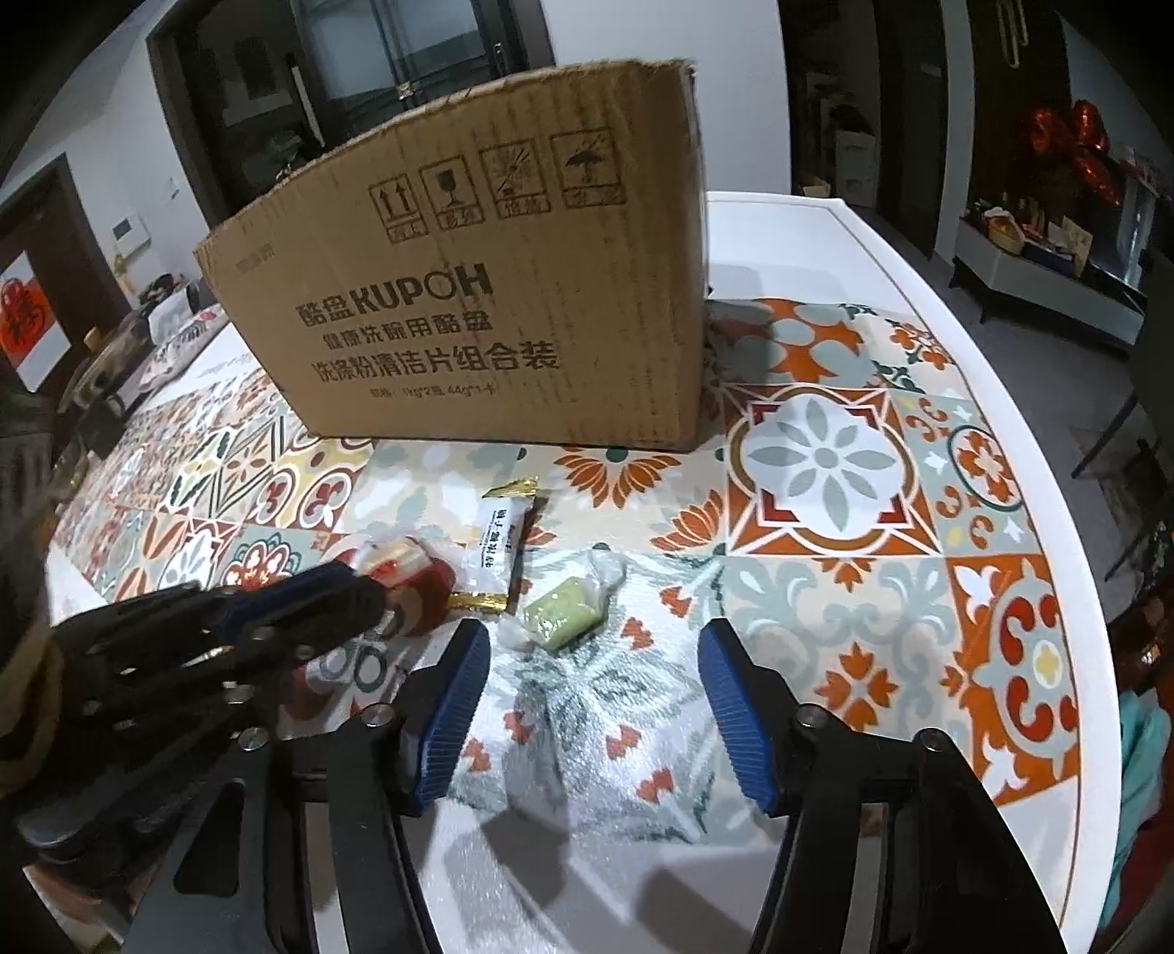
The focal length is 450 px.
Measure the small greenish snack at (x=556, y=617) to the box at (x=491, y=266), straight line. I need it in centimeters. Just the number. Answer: 11.6
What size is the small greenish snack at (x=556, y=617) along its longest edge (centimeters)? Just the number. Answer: 2.6
